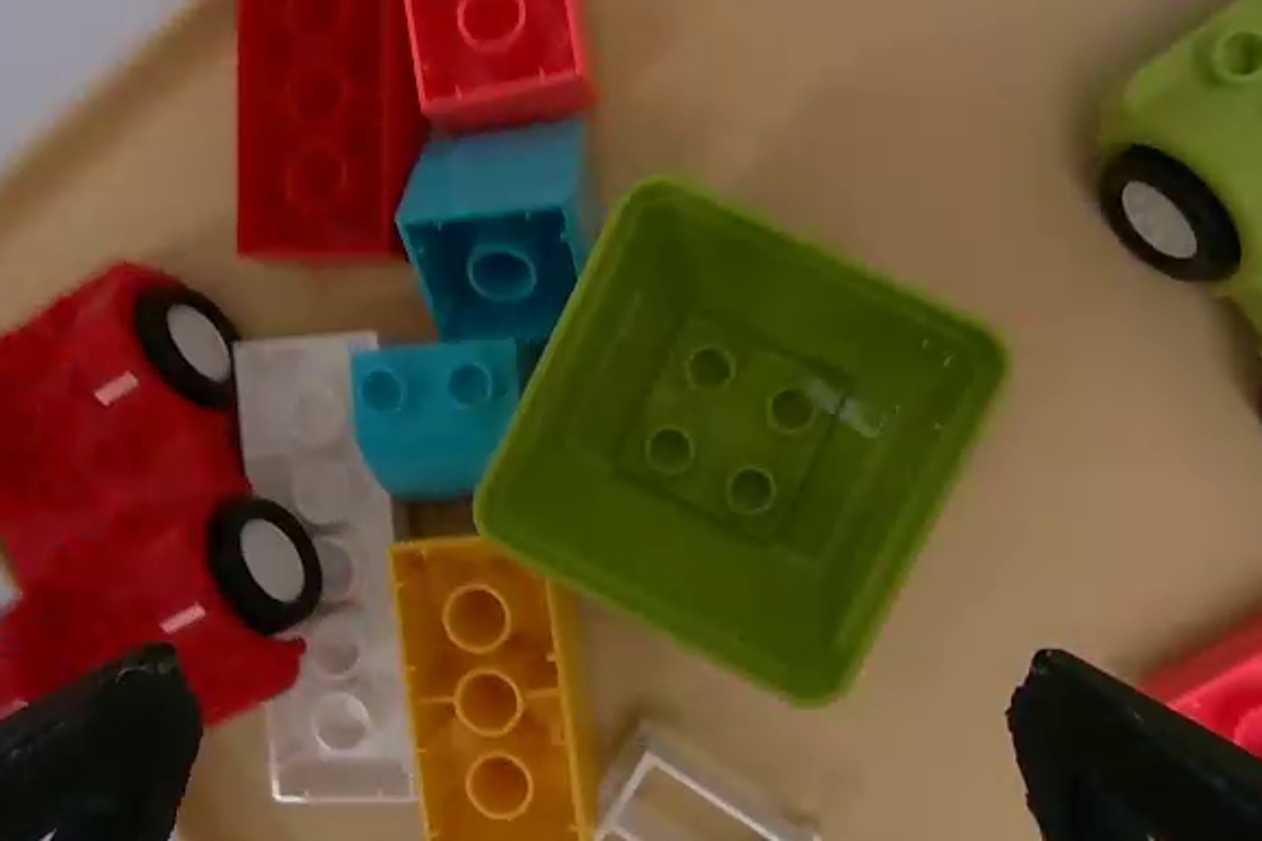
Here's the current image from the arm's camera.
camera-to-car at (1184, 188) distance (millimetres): 143
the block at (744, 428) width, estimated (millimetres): 65
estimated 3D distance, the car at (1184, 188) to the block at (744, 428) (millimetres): 85
